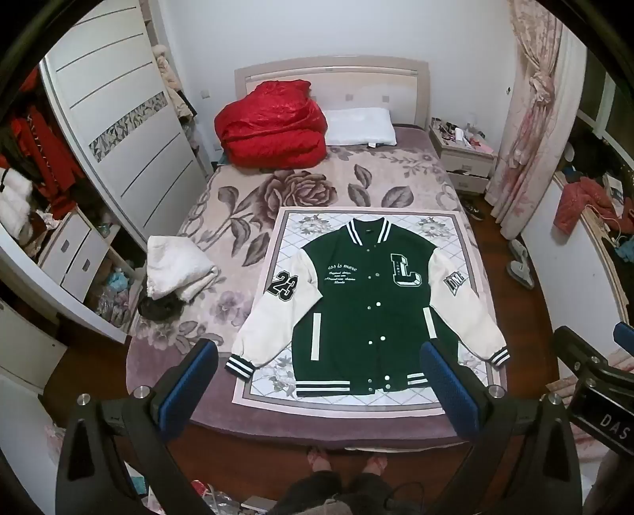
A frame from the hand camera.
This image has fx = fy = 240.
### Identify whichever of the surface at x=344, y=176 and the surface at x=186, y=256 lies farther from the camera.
The surface at x=344, y=176

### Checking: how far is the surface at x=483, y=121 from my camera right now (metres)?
1.55 m

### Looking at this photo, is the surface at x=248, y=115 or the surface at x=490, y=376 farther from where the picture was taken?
The surface at x=248, y=115

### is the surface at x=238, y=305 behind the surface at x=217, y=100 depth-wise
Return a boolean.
False

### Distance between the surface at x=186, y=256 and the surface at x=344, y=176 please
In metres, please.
0.91 m

